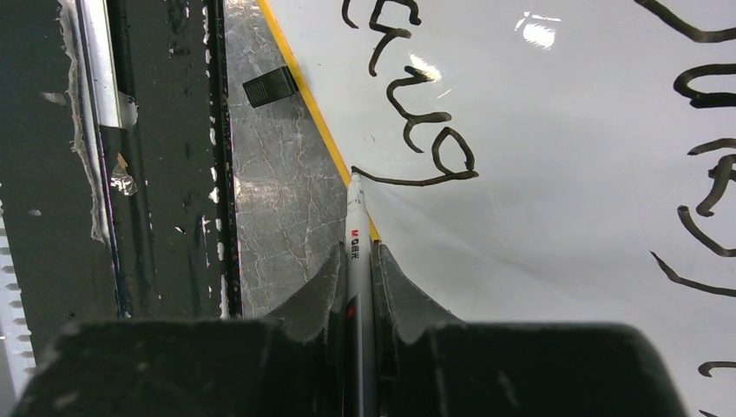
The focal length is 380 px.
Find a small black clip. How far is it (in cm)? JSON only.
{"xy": [269, 87], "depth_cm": 17.6}
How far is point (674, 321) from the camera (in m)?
0.14
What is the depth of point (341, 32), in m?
0.16
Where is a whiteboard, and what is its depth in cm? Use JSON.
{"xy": [528, 241], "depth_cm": 15.4}
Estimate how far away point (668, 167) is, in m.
0.12
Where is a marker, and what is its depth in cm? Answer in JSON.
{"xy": [361, 378], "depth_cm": 9.2}
